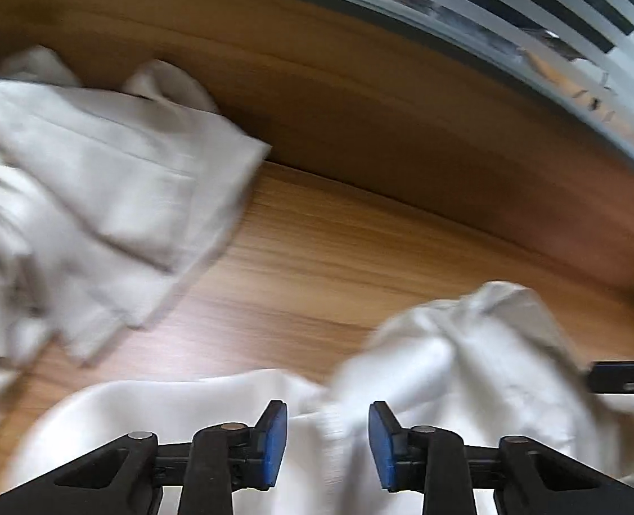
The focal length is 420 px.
Distance from camera to the wooden desk located at column 346, row 265 minus distance to the spot at pixel column 82, row 383: what is it? Answer in a sentence.
The wooden desk located at column 346, row 265 sits 3.5 inches further back.

